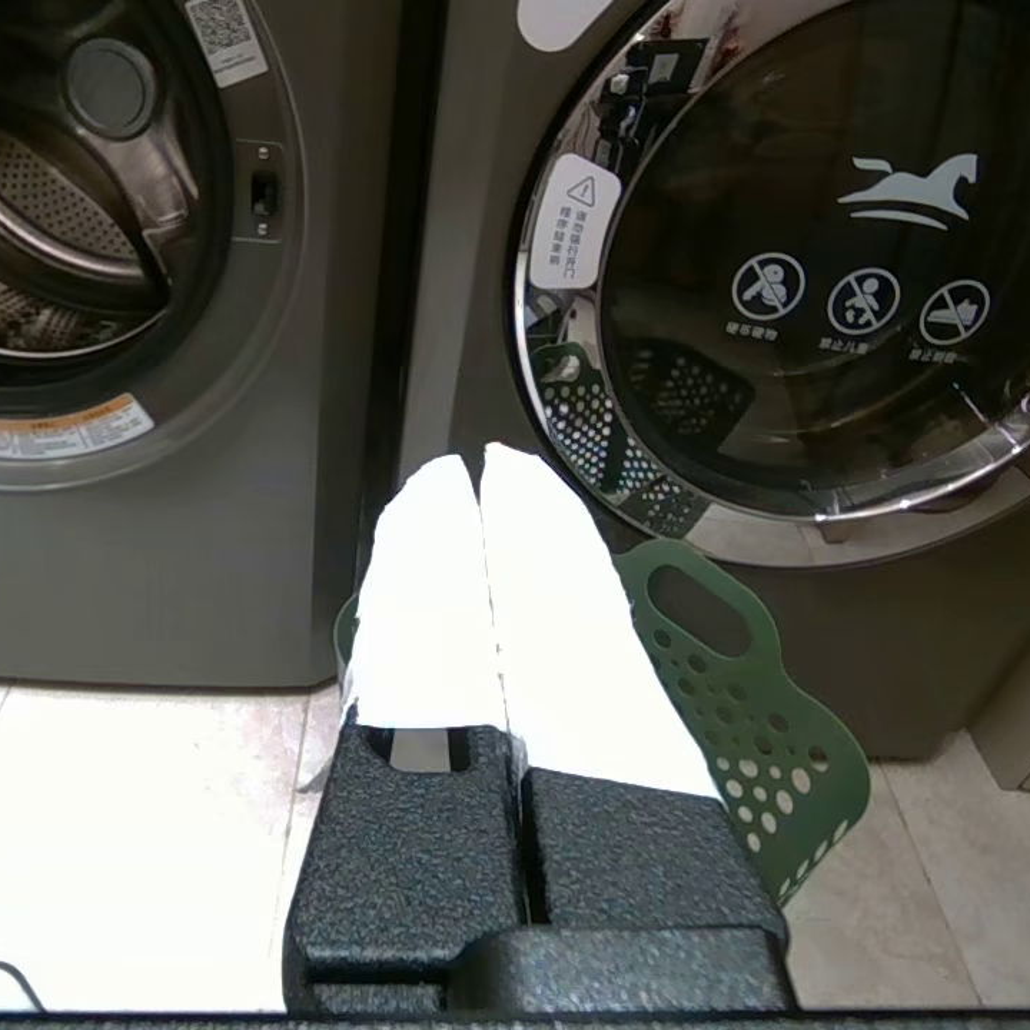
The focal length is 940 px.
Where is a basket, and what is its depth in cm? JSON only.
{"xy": [767, 715], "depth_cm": 77.5}
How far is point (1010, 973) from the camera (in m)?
0.90
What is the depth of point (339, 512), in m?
0.93
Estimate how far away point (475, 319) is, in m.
0.76
